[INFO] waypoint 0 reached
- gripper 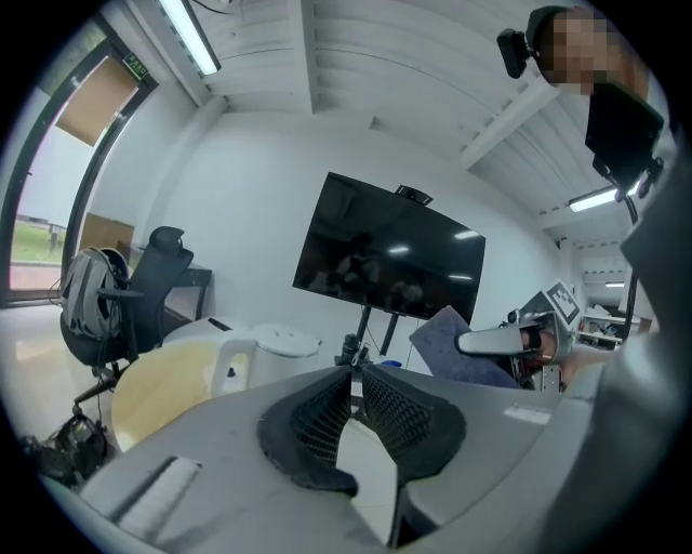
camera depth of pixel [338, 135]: 1302 mm
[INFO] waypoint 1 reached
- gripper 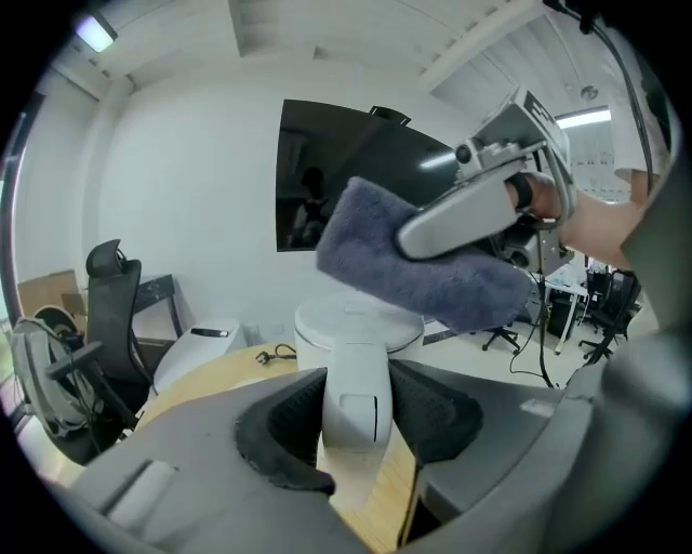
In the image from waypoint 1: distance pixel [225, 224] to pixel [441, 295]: 1220 mm
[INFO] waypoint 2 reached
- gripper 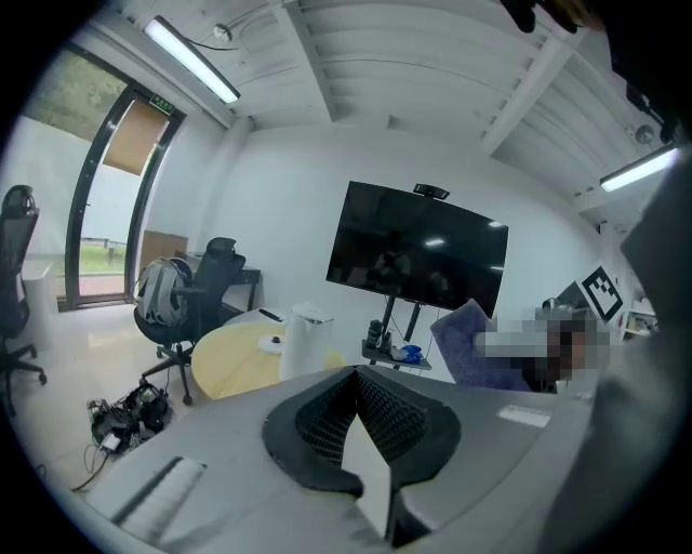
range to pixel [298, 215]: 1540 mm
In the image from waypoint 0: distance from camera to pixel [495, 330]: 140 mm
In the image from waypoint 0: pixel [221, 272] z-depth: 1206 mm
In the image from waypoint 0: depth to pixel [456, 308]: 966 mm
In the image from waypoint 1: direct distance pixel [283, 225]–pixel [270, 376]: 523 mm
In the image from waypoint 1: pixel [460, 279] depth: 83 mm
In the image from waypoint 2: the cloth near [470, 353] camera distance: 145 mm
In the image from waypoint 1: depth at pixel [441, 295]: 89 mm
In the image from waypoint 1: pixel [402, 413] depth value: 75 mm
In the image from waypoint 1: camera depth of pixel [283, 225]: 600 mm
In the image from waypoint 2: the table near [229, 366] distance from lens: 410 mm
